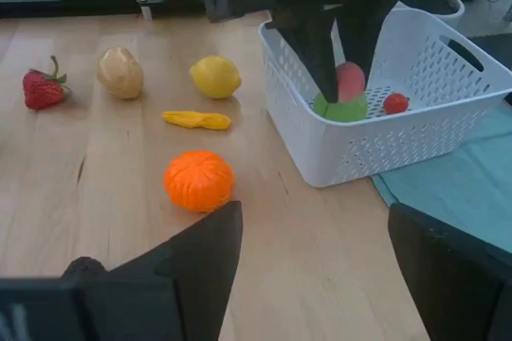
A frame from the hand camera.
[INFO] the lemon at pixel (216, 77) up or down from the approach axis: Up
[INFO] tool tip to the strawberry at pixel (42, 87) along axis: 20.2 cm
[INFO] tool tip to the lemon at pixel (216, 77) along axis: 23.0 cm
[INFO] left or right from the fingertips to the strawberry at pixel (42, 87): Left
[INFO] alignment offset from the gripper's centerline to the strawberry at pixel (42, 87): Left: 24.6 cm and up: 2.4 cm
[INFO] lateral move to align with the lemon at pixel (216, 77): Left: 8.5 cm
